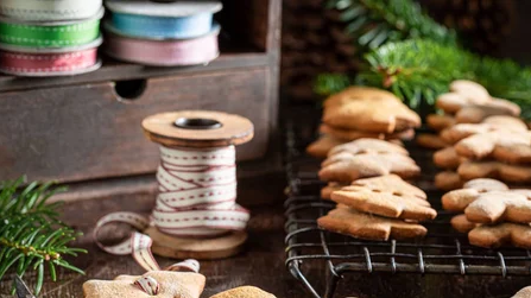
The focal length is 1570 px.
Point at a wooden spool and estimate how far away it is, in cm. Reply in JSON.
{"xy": [197, 139], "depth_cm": 102.7}
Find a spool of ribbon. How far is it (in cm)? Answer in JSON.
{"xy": [190, 189], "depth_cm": 104.9}
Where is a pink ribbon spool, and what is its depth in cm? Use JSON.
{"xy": [163, 50], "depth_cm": 110.0}
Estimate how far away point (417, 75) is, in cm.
121.0
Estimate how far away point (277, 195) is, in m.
1.18
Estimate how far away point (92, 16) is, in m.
1.07
